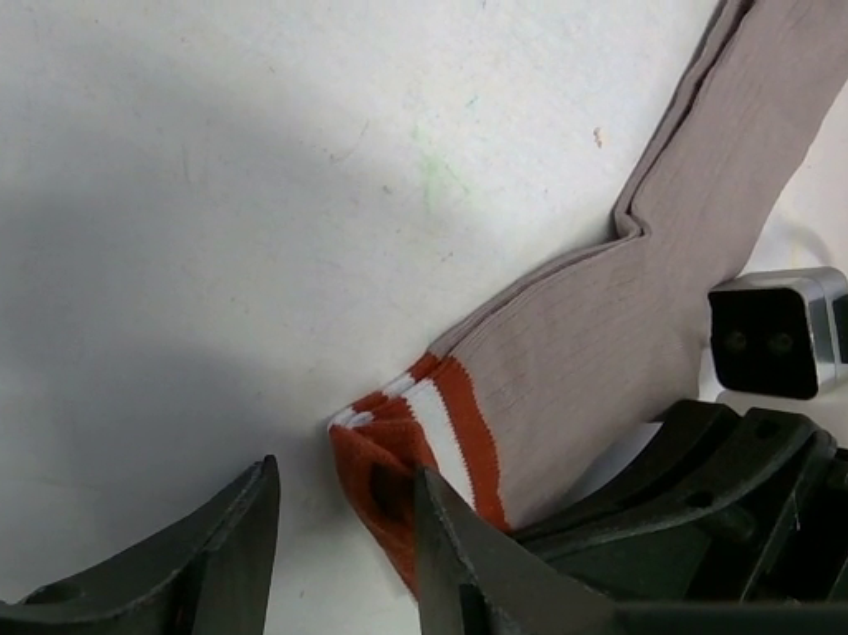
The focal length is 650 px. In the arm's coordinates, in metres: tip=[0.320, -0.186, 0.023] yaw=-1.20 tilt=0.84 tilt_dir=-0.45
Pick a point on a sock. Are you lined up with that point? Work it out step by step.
Sock: at (587, 348)
Going straight down, the gripper lands at: (310, 457)
Error right in the picture: about 0.105 m
Error up in the picture: about 0.012 m
Picture right, in the arm's axes = (cos(yaw), sin(yaw)) = (cos(-1.20), sin(-1.20)) = (0.362, -0.932)
Picture up, in the arm's axes = (-sin(yaw), cos(yaw)) = (0.932, 0.362)
Move = error right * picture right + error up * picture up = 0.105 * (0.362, -0.932) + 0.012 * (0.932, 0.362) = (0.049, -0.094) m
Target = tip + move = (0.320, -0.186) + (0.049, -0.094) = (0.369, -0.280) m
Distance to move = sqrt(0.049^2 + (-0.094)^2) = 0.106 m
Lined up (within 0.02 m)? 0.106 >= 0.02, so no
